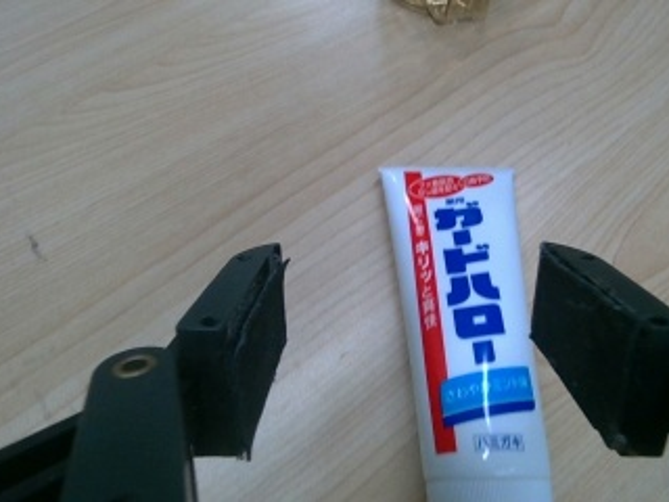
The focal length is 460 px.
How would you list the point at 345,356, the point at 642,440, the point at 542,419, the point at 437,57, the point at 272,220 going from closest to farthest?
the point at 642,440, the point at 542,419, the point at 345,356, the point at 272,220, the point at 437,57

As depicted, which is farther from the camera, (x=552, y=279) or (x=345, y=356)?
(x=345, y=356)

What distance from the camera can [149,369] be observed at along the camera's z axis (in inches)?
2.68

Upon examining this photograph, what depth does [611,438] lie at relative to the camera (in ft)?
0.242

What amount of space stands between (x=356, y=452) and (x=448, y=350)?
0.051 m

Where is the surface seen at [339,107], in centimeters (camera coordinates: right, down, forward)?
(0.3, -7.2, 23.0)

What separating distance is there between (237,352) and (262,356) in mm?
14

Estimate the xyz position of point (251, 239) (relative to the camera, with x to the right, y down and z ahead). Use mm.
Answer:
(-36, -5, 203)

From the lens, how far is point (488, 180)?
0.636 ft

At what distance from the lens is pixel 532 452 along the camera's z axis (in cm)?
14.5

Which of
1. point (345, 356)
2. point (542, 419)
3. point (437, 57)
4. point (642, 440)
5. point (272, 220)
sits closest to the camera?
point (642, 440)

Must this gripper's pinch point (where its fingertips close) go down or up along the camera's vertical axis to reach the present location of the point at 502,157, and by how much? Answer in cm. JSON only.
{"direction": "up", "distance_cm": 5.2}

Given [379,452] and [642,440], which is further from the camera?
[379,452]

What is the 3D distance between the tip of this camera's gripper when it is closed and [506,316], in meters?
0.070

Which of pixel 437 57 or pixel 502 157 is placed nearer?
pixel 502 157

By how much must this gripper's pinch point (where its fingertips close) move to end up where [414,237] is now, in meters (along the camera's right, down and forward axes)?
(0.016, -0.013, 0.067)

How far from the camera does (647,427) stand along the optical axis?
70 mm

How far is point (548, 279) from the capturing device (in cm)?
9.3

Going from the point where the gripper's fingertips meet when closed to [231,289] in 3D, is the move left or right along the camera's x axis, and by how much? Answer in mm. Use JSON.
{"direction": "left", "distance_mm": 35}

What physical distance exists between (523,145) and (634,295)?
0.521 feet

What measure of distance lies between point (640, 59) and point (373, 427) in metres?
0.235

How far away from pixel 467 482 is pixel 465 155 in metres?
0.141

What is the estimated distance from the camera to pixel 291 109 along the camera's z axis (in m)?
0.231

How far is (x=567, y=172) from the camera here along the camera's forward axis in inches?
8.19

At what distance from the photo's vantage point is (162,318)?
19.1 centimetres

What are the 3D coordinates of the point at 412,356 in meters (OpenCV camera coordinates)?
(0.029, 0.039, 0.168)

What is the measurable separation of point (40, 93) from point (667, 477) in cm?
33.0
